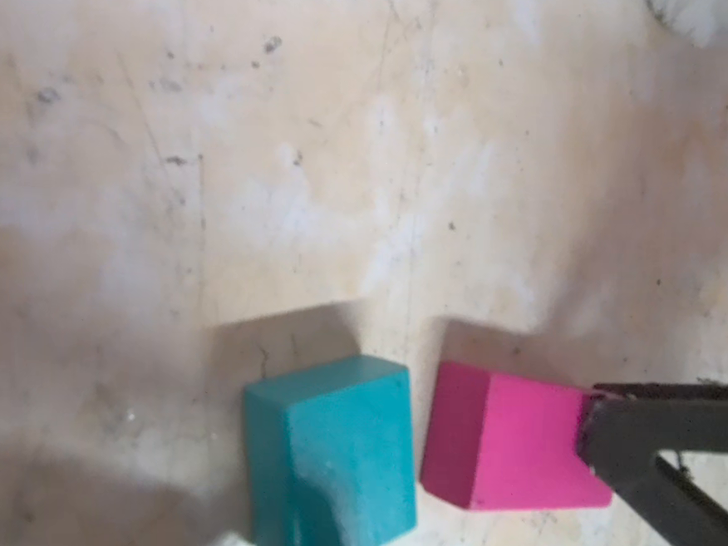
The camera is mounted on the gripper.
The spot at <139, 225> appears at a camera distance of 3.4 inches.
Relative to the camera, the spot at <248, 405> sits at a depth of 3.9 inches.
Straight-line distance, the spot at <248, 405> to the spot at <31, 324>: 1.5 inches.
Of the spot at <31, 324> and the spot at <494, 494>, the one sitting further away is the spot at <494, 494>.
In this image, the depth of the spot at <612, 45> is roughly 7.0 inches.
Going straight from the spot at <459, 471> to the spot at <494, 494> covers 0.3 inches.
